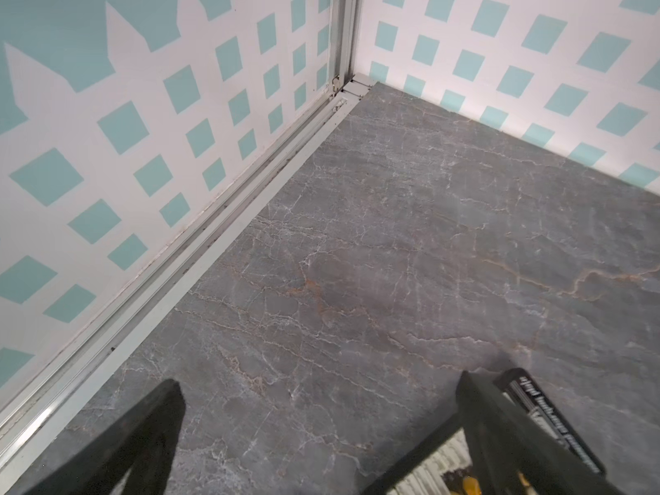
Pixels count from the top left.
(1) How far away does the spot at pixel (602, 373) sit from the point where this was shot? Use centimetres. No need to be exact.
Solution: 23
(2) Could you figure out which of the spot at pixel (168, 352) and the spot at pixel (233, 479) is farther away?
Solution: spot at pixel (168, 352)
(3) Compute the depth of the spot at pixel (474, 368) in camera coordinates. Use centimetres. No need to be exact.
Solution: 23
(4) Looking at this photo, what's the depth of the spot at pixel (532, 191)? Use centimetres. No need to be exact.
Solution: 32
(5) Range to the spot at pixel (606, 229)? Use centimetres. No need to be exact.
Solution: 30
(6) please estimate depth for the spot at pixel (401, 429)
Use centimetres. No need to be exact.
Solution: 20
